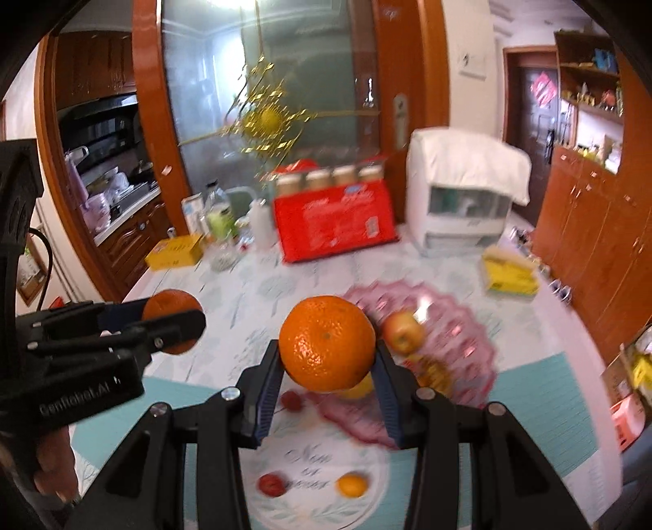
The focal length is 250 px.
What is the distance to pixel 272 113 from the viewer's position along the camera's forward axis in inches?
21.50

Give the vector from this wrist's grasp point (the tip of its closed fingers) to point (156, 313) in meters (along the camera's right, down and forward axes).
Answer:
(-0.109, -0.016, 0.001)

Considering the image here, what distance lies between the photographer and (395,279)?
1.709 feet

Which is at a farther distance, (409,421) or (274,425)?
(274,425)

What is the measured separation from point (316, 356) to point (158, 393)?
0.41m

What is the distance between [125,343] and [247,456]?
282mm

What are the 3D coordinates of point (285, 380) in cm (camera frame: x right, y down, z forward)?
(-6.5, 15.4, 36.1)

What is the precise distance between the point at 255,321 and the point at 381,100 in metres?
0.61

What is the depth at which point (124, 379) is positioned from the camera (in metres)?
0.06

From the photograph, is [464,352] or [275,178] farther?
[275,178]

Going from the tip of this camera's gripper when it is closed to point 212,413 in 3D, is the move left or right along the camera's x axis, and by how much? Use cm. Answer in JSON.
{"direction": "left", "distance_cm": 3.7}

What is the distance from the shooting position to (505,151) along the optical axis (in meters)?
0.40

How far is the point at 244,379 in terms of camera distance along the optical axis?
0.289ft

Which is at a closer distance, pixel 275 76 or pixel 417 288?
pixel 417 288

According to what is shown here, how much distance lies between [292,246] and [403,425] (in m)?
0.52

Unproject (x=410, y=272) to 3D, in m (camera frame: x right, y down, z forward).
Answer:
(0.187, -0.019, 0.536)

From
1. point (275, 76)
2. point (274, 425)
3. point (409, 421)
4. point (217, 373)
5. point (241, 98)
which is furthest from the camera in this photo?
point (241, 98)

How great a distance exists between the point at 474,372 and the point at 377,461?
176mm

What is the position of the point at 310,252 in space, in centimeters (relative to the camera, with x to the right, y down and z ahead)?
(-3.8, -6.3, 56.4)

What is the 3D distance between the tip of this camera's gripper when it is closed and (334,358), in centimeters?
3.4

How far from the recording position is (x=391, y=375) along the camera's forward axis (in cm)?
8.9

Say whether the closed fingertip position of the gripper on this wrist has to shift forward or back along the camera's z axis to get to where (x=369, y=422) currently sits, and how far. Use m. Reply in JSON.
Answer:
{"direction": "forward", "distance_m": 0.132}

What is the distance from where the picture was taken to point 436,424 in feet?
0.20

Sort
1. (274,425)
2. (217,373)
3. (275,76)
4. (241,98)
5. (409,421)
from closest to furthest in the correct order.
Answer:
(409,421) → (274,425) → (217,373) → (275,76) → (241,98)

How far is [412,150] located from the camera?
1.622 ft

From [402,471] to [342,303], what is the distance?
27.7 cm

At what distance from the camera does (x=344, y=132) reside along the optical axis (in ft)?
1.96
